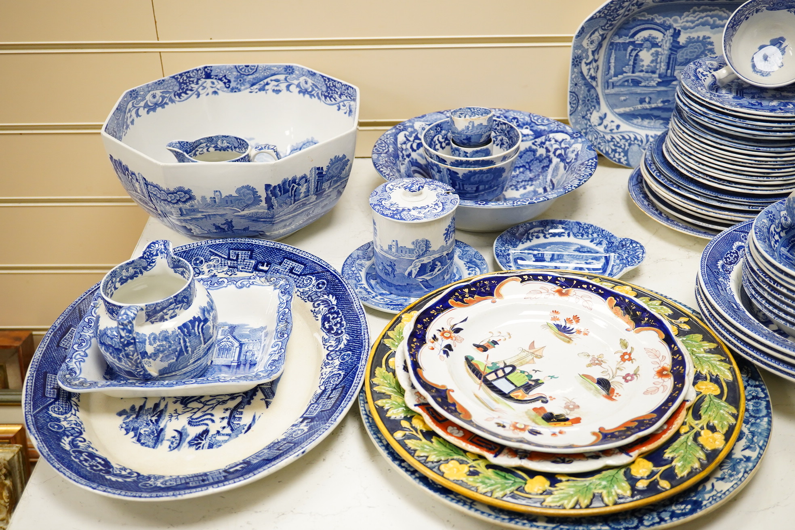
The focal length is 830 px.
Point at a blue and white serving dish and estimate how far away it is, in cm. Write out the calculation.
Pixel: (206, 421)
Endpoints: (44, 459), (366, 326)
Size in the image = sqrt((366 - 44)^2 + (459 - 326)^2) = 348 px
True size: about 29.8 cm
Depth = focal length * true size / size in the image = 830 * 29.8 / 348 = 71.1 cm
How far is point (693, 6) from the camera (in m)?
0.995
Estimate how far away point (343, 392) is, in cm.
70.5
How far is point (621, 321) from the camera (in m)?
0.734
